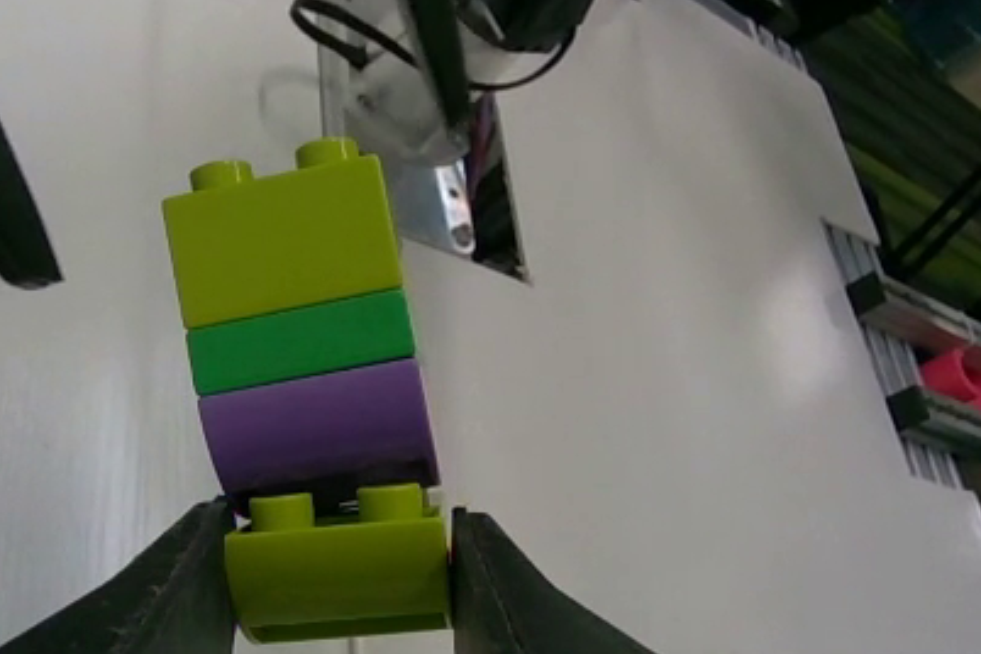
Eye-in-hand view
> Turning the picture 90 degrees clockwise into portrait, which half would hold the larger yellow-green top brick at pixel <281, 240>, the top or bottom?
top
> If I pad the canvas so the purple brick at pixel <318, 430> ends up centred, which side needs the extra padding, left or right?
left
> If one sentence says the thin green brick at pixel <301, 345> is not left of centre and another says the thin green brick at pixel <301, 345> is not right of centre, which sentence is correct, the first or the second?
the second
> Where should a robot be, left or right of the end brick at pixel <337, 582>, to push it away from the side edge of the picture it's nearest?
left
